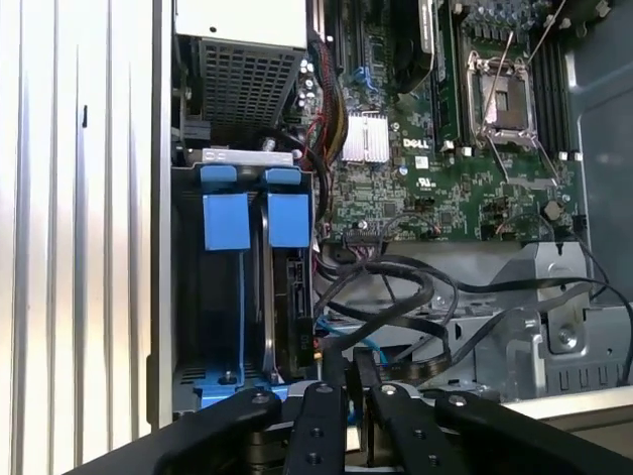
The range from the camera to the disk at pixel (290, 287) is 0.197 m.
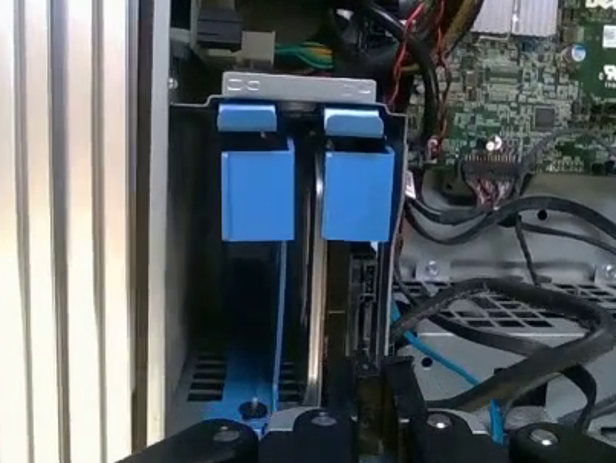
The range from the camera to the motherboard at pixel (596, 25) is 0.310 m.
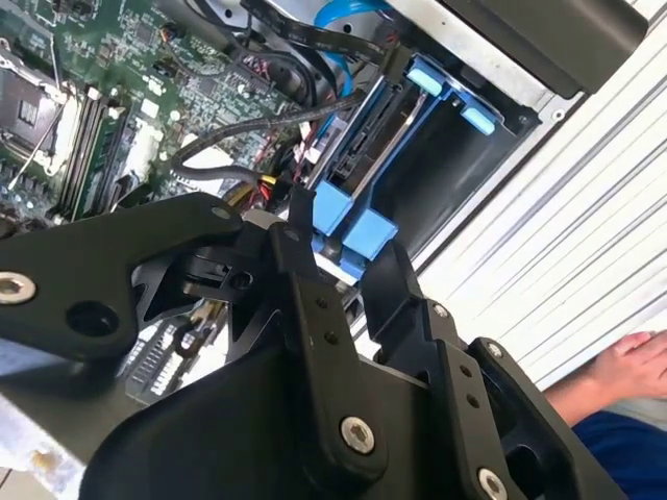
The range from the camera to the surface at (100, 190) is 0.384 m.
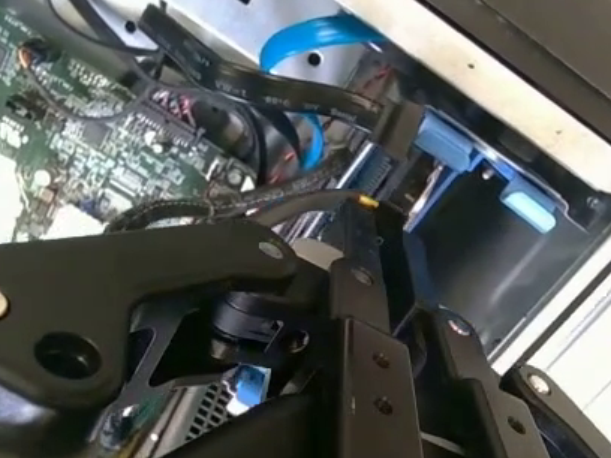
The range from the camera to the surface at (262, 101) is 0.130 m.
